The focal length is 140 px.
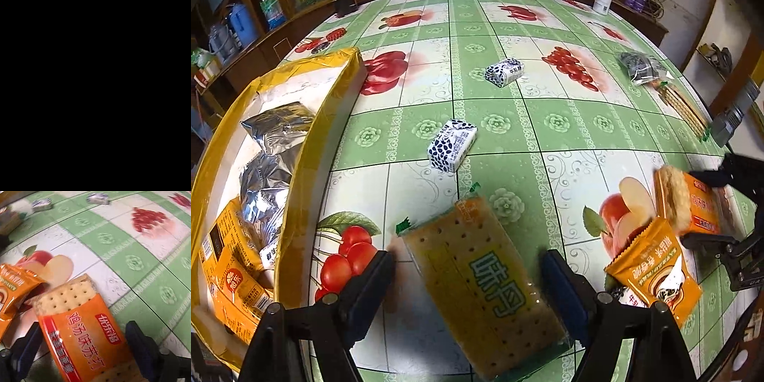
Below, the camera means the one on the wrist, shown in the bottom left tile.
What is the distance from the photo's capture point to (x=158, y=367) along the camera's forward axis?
0.209 feet

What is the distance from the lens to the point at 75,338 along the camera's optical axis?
9.7 cm

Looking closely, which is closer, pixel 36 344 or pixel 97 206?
pixel 36 344

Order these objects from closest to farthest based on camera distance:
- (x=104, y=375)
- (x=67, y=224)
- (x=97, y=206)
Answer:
(x=104, y=375), (x=67, y=224), (x=97, y=206)

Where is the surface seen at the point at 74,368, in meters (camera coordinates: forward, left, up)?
(0.087, 0.014, -0.057)

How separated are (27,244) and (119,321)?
0.149m

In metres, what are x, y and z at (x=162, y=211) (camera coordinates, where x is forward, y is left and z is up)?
(0.223, -0.132, 0.142)

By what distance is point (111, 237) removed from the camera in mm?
176

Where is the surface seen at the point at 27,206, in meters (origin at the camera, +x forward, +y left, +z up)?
(0.219, 0.128, 0.156)

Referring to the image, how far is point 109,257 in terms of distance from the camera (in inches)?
6.30

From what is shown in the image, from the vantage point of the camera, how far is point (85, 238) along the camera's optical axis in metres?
0.174

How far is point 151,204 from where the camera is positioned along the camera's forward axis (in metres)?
0.232

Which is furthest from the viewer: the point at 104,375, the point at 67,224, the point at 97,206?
the point at 97,206

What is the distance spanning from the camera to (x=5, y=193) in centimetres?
20.3

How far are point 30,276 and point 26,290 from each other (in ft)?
0.061

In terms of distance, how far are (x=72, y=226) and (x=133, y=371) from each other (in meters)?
0.185

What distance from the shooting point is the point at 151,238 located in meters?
0.181

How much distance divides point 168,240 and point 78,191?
0.204 metres

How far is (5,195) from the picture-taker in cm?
20.6

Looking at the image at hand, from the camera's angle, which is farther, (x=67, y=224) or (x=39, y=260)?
(x=67, y=224)

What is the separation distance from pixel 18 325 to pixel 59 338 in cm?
5.2

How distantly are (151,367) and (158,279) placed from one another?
107mm

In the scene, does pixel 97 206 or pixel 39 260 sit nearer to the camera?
pixel 39 260
